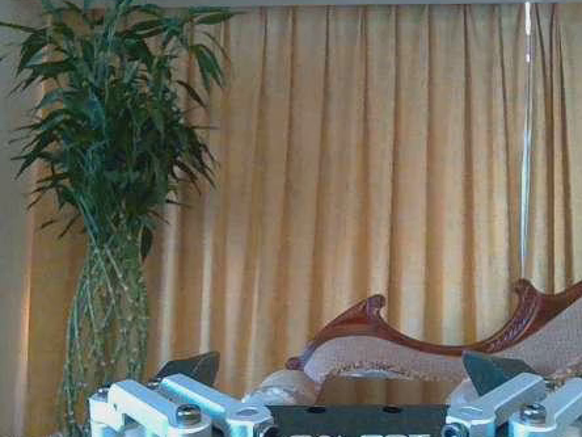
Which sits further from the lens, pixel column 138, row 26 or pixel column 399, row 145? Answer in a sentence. Between pixel column 399, row 145 and pixel column 138, row 26, the greater distance from the camera belongs to pixel column 399, row 145.
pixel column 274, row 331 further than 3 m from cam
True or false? False
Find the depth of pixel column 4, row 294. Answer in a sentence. The estimated depth of pixel column 4, row 294 from the camera is 2.53 m.
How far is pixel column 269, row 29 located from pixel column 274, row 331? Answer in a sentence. From pixel column 269, row 29 to pixel column 274, row 331 it is 1.52 m.
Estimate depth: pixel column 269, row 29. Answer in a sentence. Measured from the camera, pixel column 269, row 29 is 2.67 m away.
